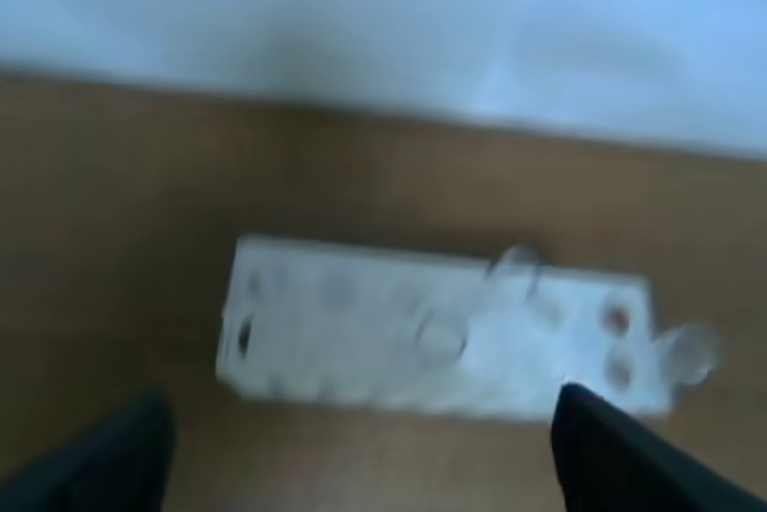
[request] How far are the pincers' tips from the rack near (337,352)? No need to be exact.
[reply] 12 cm.
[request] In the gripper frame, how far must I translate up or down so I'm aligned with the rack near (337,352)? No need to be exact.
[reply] 7 cm down.
